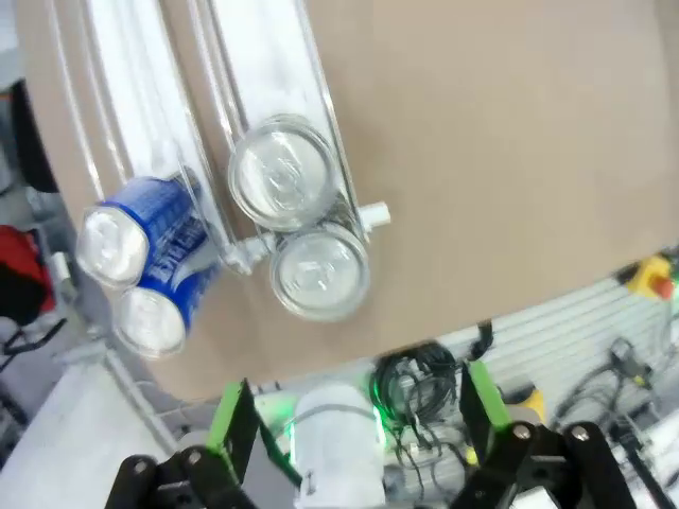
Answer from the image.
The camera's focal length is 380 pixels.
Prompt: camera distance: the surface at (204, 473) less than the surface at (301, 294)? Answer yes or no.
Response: yes

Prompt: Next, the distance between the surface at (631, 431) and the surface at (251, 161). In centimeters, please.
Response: 99.0

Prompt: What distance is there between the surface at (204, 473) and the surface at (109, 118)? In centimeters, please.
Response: 33.3

